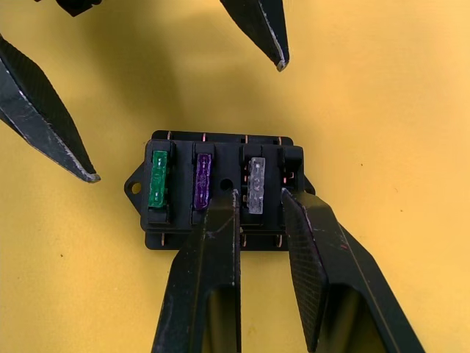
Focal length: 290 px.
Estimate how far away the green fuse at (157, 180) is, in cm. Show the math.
Physical span ≈ 2.2 cm
Endpoints: (157, 208), (159, 151)
Apparent span = √((159 - 157)² + (208 - 151)²) = 57 px
Depth = focal length × physical span / apparent span = 290 × 2.2 / 57 = 11.2 cm
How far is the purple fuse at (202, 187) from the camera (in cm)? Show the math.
Physical span ≈ 2.2 cm
Endpoints: (201, 210), (204, 153)
Apparent span = √((204 - 201)² + (210 - 153)²) = 57 px
Depth = focal length × physical span / apparent span = 290 × 2.2 / 57 = 11.2 cm
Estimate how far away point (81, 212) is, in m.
0.121
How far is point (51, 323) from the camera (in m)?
0.111
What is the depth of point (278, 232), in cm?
11.6
